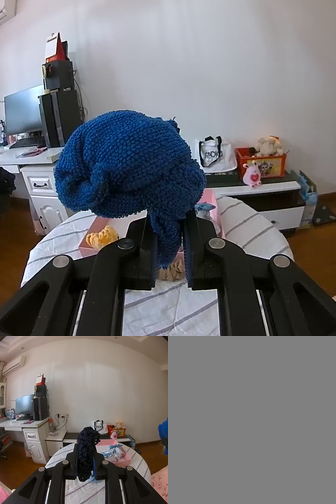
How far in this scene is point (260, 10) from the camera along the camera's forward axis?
46.60 inches

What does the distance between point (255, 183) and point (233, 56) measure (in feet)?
3.13

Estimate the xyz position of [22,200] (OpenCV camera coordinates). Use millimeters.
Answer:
(-1892, 453, 2254)

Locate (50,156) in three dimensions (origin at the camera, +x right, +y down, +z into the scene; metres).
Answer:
(-0.771, -0.065, 1.233)

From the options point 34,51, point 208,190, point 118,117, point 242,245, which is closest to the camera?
point 118,117

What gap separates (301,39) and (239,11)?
56.5 centimetres

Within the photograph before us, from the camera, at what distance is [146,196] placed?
82 mm

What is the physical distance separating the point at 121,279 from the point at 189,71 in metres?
1.60

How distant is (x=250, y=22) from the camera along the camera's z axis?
48.89 inches

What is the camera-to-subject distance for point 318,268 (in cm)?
103.4

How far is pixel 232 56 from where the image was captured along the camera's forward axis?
1373 millimetres

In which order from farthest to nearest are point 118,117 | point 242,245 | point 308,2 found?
point 308,2, point 242,245, point 118,117

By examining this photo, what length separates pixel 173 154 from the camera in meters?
0.08

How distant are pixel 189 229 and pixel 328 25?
2105 mm

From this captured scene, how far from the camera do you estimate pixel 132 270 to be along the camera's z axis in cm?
7.0

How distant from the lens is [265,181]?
1.42 metres

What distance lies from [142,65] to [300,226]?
180.4cm

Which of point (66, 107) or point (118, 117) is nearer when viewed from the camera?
point (118, 117)

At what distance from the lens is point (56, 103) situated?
1322 mm

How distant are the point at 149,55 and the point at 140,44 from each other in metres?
0.12

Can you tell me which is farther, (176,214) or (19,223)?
(19,223)

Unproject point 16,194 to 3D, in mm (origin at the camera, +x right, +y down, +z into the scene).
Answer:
(-1985, 387, 2231)

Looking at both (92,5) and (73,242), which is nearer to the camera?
(73,242)
